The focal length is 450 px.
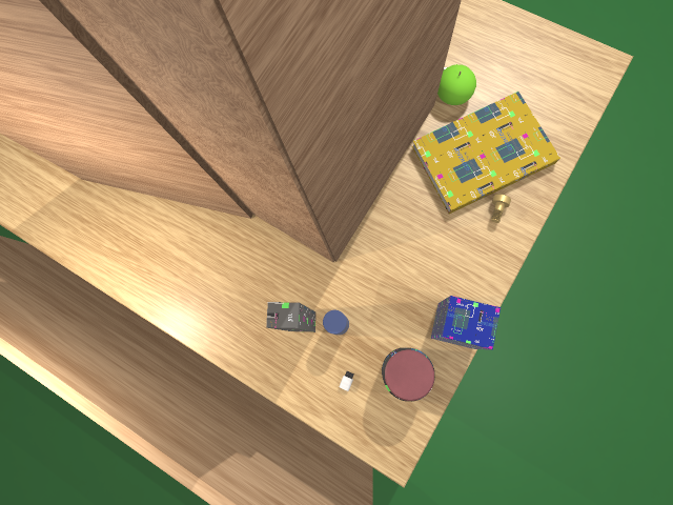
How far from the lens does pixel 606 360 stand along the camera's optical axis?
1.489 m

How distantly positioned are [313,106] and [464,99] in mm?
558

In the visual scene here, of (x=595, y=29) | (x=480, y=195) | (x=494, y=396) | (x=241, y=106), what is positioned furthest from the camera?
(x=595, y=29)

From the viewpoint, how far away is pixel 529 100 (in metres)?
0.854

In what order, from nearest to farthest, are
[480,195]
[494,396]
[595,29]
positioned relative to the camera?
[480,195] < [494,396] < [595,29]

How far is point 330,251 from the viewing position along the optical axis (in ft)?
2.437

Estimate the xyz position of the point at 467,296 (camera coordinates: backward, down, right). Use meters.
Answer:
(-0.791, 0.076, 0.229)

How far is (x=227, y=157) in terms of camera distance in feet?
1.601

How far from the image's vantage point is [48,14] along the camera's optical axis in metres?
0.324

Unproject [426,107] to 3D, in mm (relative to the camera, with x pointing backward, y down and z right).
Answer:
(-803, -257, 160)

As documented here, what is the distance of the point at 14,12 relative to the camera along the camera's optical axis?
1.092 feet

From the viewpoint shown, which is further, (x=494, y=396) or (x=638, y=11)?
(x=638, y=11)

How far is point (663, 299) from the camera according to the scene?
1512 millimetres

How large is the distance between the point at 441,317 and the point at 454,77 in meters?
0.427

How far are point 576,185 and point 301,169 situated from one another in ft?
4.953

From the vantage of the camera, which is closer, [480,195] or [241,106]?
[241,106]

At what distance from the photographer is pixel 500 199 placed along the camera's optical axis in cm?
79.1

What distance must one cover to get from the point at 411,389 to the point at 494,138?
0.469 meters

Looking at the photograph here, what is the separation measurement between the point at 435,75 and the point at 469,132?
0.484 feet

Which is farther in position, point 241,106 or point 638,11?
point 638,11

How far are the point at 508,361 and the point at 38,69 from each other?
1484mm

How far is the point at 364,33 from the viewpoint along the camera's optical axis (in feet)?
1.194

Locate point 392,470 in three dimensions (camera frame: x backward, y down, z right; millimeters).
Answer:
(-745, 360, 93)
